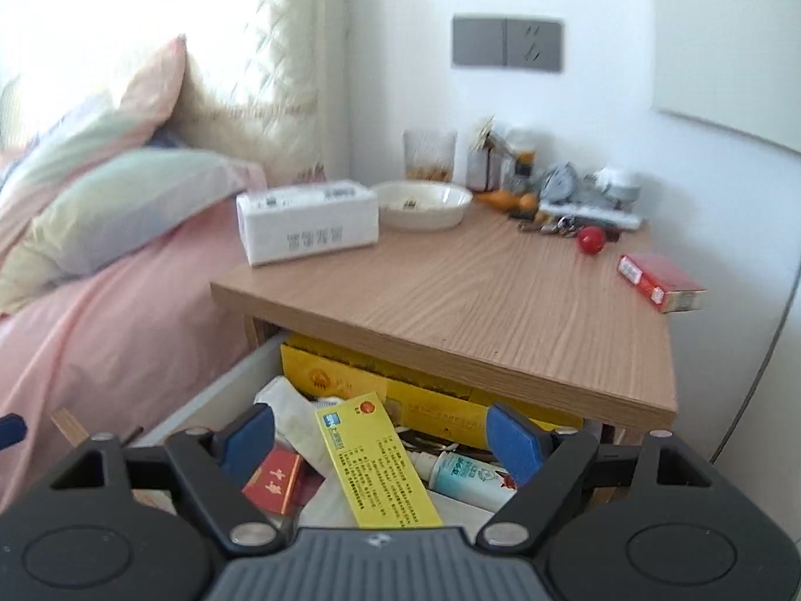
With x increasing rightward in the image, would sorting the list [the red ball, the red pack] by ascending x leave it unchanged?
No
Would pulling the red pack toward the red ball mean dragging it to the left in the image?
No
